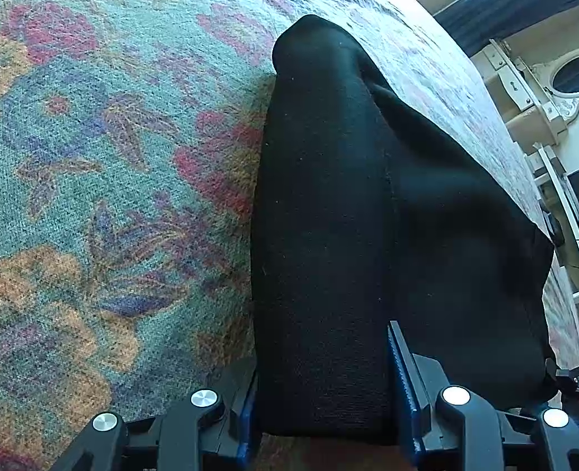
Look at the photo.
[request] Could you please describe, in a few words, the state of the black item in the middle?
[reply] Folded over
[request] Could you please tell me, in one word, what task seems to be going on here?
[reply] Folding
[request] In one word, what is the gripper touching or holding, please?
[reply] Cloth
[request] Which one is farther, camera-wise: the floral bedspread at (50, 153) or pixel (565, 114)?
[reply] Pixel (565, 114)
